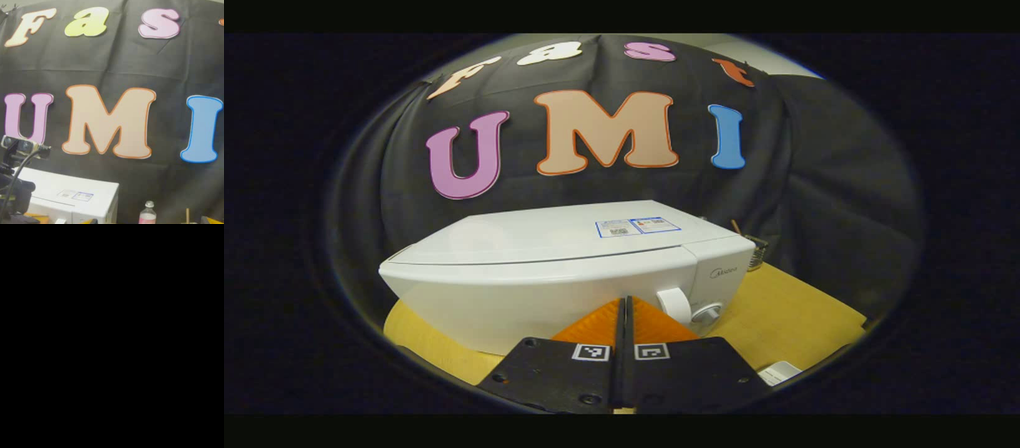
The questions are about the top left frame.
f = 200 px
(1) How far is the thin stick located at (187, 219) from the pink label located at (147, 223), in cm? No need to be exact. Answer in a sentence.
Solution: The distance of the thin stick located at (187, 219) from the pink label located at (147, 223) is about 15 cm.
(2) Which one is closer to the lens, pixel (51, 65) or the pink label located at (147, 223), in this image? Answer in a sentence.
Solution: In the depth comparison of pixel (51, 65) and the pink label located at (147, 223), the closer one is the pink label located at (147, 223).
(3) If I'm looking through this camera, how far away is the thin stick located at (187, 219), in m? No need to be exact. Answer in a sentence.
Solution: The thin stick located at (187, 219) lies at roughly 0.56 m from the camera.
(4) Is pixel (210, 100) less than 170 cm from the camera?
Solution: Yes.
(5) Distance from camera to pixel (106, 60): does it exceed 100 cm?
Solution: No.
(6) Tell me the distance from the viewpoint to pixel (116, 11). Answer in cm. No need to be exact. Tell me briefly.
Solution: Pixel (116, 11) appears at a camera distance of 84 cm.
